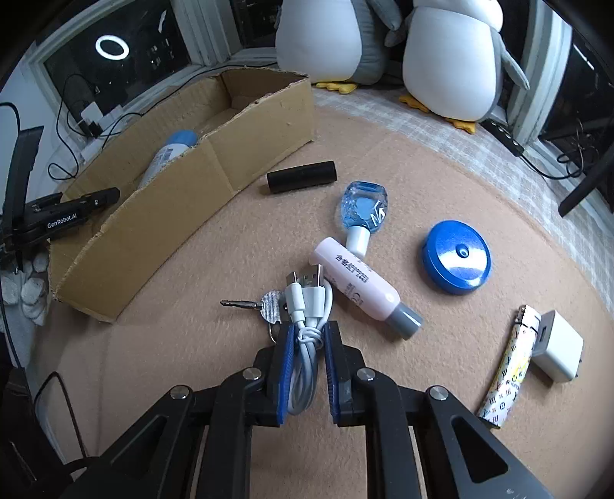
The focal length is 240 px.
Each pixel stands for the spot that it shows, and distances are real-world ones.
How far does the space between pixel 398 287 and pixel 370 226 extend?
41 mm

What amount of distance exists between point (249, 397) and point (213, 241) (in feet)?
0.413

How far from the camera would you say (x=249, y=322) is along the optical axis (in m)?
0.134

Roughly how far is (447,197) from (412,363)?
0.426ft

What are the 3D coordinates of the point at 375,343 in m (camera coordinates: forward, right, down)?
(0.120, 0.038, 0.051)

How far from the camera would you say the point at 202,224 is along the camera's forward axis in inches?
6.90

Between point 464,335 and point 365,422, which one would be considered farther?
point 464,335

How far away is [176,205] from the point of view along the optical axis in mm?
140

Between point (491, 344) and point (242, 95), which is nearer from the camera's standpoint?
point (491, 344)

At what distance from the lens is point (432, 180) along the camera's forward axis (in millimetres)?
174

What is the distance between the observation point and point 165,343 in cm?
13.2

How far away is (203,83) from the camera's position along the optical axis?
226 mm

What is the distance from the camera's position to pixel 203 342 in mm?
131

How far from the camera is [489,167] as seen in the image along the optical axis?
0.183 meters

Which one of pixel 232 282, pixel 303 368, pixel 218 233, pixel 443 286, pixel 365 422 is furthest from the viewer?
pixel 218 233

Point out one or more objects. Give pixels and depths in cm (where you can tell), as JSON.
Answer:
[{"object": "tan mat", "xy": [230, 231], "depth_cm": 16.9}, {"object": "ring", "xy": [272, 332]}, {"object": "pink tube", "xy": [365, 284], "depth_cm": 11.9}]

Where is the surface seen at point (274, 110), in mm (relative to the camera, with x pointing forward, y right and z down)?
(152, -23, -102)

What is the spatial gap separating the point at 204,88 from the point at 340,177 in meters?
0.221
